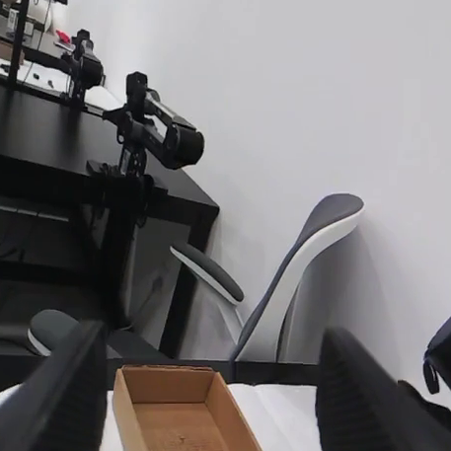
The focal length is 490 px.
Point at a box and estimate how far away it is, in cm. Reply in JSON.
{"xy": [189, 425], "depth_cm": 49.0}
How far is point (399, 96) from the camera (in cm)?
75.7
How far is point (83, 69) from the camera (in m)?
1.459
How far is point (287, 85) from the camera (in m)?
0.984
